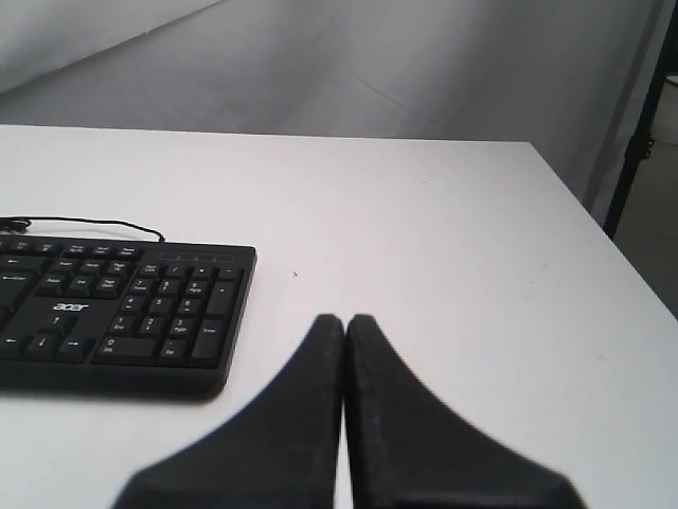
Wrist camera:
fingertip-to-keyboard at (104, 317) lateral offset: left by 15.6 cm
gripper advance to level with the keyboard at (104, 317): 21.0 cm
